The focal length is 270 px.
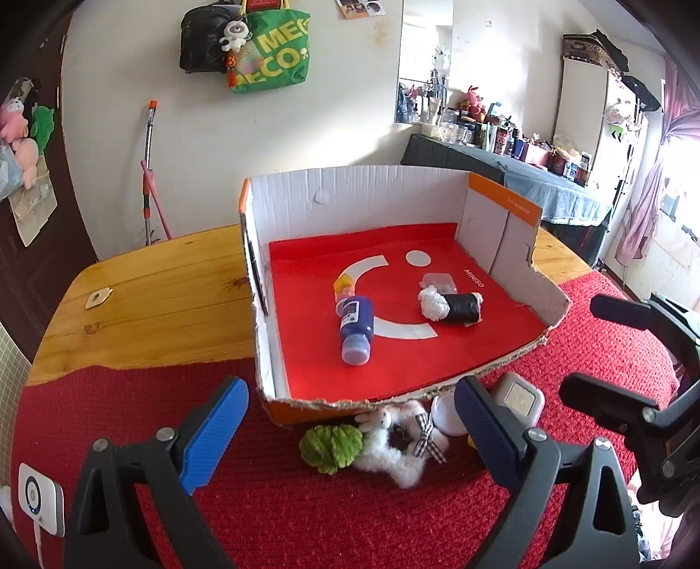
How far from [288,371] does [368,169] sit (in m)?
0.232

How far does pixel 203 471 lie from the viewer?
2.44 inches

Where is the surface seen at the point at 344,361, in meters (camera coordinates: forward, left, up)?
(0.210, 0.006, -0.046)

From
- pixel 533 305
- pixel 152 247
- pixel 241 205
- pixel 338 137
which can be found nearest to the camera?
pixel 241 205

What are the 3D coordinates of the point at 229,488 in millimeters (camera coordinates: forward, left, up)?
(133, 81, -122)

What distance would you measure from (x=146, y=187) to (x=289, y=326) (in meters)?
1.143

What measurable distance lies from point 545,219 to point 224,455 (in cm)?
129.0

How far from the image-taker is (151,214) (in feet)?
3.293

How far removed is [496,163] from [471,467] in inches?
41.00

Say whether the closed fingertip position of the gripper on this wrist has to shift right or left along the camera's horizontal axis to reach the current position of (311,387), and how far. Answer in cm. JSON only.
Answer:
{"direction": "left", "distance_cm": 2.9}

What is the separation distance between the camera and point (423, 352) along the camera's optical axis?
0.716 feet

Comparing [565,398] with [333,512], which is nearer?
[565,398]

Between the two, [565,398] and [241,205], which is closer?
[565,398]

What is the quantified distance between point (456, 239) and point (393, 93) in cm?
114.2

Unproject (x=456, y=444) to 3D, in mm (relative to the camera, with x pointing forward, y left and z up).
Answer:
(162, -75, -100)

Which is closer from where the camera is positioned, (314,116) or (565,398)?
(565,398)

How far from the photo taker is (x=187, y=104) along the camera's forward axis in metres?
0.768

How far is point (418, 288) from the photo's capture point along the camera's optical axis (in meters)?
0.287

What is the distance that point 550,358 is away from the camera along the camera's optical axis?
8.55 inches

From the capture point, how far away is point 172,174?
0.959 m

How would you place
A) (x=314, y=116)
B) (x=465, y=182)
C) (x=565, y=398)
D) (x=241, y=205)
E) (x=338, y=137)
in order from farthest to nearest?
(x=338, y=137), (x=314, y=116), (x=465, y=182), (x=241, y=205), (x=565, y=398)

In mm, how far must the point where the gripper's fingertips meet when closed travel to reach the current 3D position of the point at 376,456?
65

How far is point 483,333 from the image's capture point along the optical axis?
23.3 cm

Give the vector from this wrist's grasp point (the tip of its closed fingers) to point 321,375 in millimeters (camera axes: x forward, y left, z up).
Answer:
(68, 22, -19)

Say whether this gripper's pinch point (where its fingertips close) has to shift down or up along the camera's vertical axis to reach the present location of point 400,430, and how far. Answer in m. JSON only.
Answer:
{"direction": "down", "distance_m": 0.049}

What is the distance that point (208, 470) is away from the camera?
66 mm

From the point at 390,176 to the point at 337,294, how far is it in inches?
6.18
